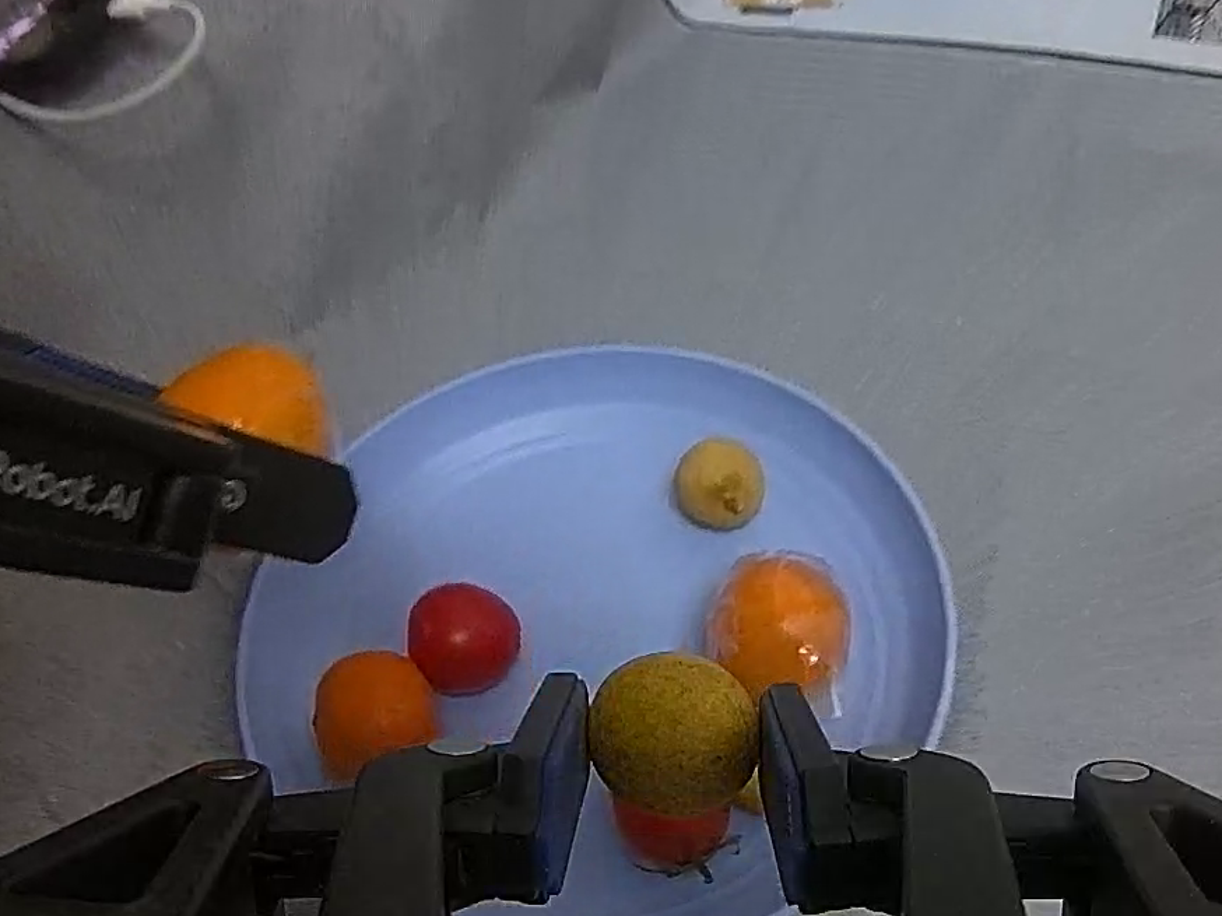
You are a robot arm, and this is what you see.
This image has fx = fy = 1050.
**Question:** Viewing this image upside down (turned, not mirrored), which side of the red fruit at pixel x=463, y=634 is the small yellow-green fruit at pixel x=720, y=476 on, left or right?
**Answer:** Left

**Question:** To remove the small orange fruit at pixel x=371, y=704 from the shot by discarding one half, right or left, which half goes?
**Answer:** Left

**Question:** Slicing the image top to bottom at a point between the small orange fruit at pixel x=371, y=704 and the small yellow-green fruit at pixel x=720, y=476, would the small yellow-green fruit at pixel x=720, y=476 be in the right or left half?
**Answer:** Right

